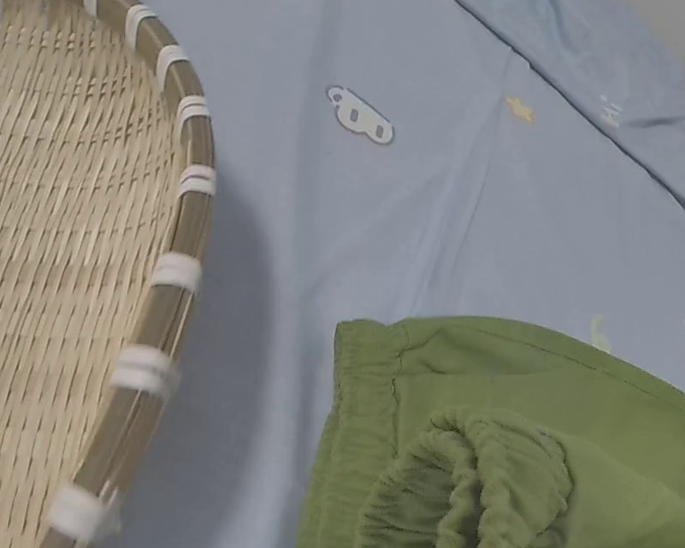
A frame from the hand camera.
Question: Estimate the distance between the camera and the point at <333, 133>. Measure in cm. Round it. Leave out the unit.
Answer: 28

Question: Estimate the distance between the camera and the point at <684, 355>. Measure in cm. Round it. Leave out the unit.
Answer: 35

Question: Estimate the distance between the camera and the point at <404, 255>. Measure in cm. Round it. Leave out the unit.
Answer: 25

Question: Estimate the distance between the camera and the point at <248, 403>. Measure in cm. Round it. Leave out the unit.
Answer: 18

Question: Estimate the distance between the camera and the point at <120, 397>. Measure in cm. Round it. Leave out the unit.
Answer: 9

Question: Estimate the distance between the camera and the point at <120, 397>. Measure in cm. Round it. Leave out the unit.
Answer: 9

